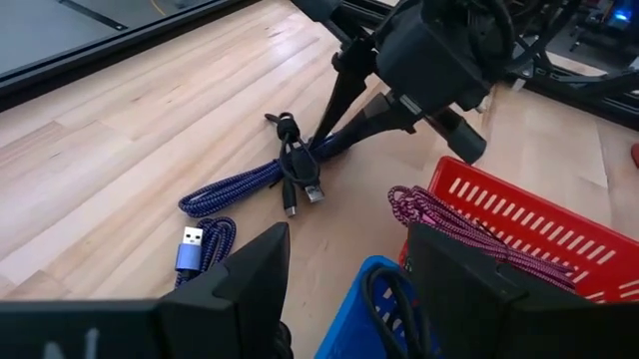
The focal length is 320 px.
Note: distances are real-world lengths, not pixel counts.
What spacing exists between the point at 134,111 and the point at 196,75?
0.278ft

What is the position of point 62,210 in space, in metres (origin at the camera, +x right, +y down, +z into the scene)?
(-0.184, 0.020, 0.226)

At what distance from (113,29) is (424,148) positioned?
2455 millimetres

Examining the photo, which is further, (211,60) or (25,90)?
(211,60)

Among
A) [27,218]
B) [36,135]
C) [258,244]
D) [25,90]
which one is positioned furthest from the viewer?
[25,90]

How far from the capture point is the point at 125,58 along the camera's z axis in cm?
35.7

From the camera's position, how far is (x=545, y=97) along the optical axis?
459 millimetres

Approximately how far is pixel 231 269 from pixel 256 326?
1.3 centimetres

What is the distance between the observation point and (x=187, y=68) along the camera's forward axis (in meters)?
0.367

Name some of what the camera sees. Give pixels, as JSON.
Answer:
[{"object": "magenta braided cable", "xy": [439, 213]}, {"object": "blue braided cable", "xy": [241, 184]}]

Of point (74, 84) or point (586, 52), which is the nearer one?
point (74, 84)

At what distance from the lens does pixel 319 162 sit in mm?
289

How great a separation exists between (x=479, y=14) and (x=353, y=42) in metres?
0.078

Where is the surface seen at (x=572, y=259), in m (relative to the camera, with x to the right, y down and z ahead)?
(0.183, 0.056, 0.234)

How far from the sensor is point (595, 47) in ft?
10.198

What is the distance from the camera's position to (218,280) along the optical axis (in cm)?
6.7

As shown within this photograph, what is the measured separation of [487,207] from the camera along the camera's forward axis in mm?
248

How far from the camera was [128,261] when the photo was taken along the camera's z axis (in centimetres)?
21.1
